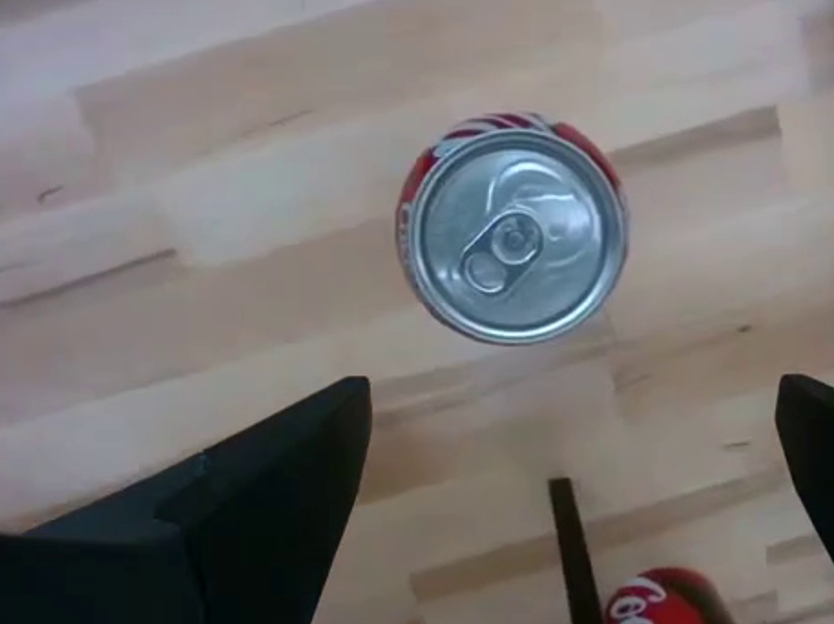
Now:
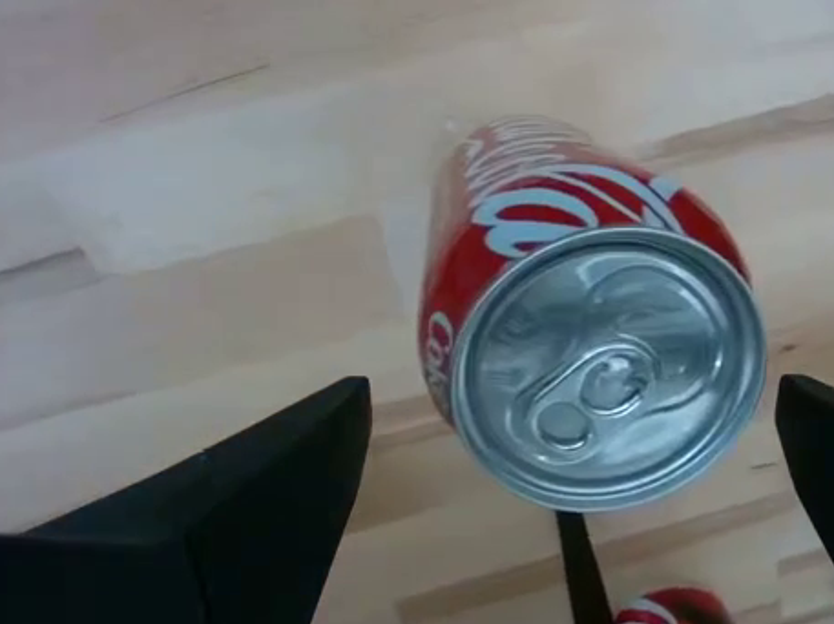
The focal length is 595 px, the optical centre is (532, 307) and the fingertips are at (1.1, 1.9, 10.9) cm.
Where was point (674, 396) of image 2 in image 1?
[562, 259]
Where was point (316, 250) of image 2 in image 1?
[344, 247]
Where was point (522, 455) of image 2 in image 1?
[459, 296]
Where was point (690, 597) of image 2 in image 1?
[682, 576]
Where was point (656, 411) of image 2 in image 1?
[551, 270]
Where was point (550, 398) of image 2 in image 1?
[473, 251]
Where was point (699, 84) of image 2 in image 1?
[635, 107]
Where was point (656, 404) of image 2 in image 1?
[550, 263]
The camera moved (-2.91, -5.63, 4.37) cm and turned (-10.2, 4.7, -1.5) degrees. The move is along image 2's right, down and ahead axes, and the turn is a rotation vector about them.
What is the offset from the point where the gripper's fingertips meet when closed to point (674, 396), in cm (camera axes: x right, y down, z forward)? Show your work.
Same point in image 1: (562, 259)
Lens distortion: small
Corrected for the turn = (562, 259) rotated by (10.2, -4.7, 1.5) degrees = (516, 150)
Parallax in y = 150 - 396 = -246 px
Pixels from centre = 150 - 307 = -157 px
Depth = (focal length * move down - pixels from centre * move ahead) / parallax = (595 * (-5.63) - (-157) * 4.37) / (-246) = (-3349.85 - (-686.09)) / (-246) = -2663.76 / (-246) = 10.8 cm
Right of the camera = (x - centre x) * depth / focal length = (674 - 532) * 10.8 / 595 = 2.6 cm
Down from the camera = (y - centre y) * depth / focal length = (396 - 307) * 10.8 / 595 = 1.6 cm
Offset = (right, down, depth) - fingertips = (2.6, 1.6, 10.8) - (1.1, 1.9, 10.9) = (1.5, -0.3, -0.1) cm
Between the fingers? yes
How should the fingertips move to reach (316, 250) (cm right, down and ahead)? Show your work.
Same point in image 1: (344, 247)
Lens distortion: small
Corrected for the turn = (344, 247) rotated by (10.2, -4.7, 1.5) degrees = (284, 127)
Parallax in y = 127 - 250 = -123 px
Pixels from centre = 127 - 307 = -180 px
Depth = (focal length * move down - pixels from centre * move ahead) / parallax = (595 * (-5.63) - (-180) * 4.37) / (-123) = (-3349.85 - (-786.6)) / (-123) = -2563.25 / (-123) = 20.8 cm
Right of the camera = (x - centre x) * depth / focal length = (316 - 532) * 20.8 / 595 = -7.6 cm
Down from the camera = (y - centre y) * depth / focal length = (250 - 307) * 20.8 / 595 = -2.0 cm
Offset = (right, down, depth) - fingertips = (-7.6, -2.0, 20.8) - (1.1, 1.9, 10.9) = (-8.7, -3.9, 9.9) cm
Between the fingers? no
